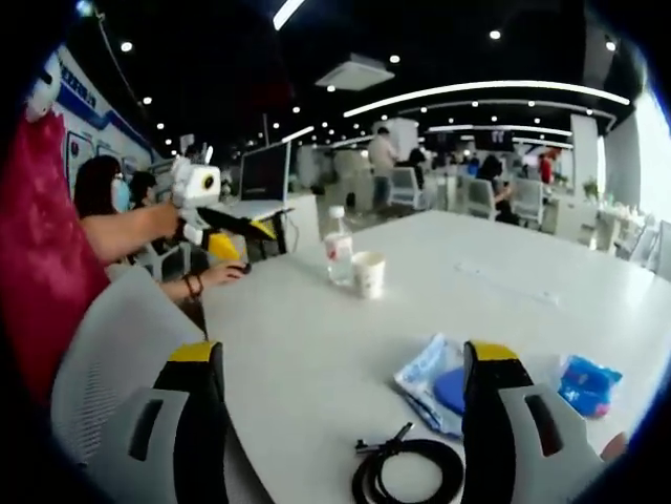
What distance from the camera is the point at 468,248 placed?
642mm

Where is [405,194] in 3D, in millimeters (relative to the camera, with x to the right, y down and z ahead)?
(873, -707, 2831)

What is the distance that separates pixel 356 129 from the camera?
484.6cm

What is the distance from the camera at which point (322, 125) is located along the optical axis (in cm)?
483.2

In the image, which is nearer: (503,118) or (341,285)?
(341,285)

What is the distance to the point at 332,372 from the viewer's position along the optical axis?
282 millimetres

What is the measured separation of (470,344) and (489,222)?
1063 millimetres

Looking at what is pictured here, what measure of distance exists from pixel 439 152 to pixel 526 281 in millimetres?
3473

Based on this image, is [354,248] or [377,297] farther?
[354,248]

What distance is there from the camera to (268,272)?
2.002 ft

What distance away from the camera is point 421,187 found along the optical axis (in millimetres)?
2793

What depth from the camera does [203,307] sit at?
45.0 cm

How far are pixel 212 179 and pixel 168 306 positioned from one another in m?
0.232

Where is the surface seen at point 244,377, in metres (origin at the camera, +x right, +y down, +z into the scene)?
(-0.141, 0.193, 0.270)

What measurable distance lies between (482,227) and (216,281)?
103.1cm

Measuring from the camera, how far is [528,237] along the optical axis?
0.666 meters

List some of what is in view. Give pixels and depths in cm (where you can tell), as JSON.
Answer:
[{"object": "cable coil", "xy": [409, 474]}, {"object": "bottle", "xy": [338, 247], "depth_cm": 48.0}, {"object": "grey chair", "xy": [111, 347]}, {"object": "blue bag", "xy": [587, 383]}]

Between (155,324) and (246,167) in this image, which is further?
(246,167)
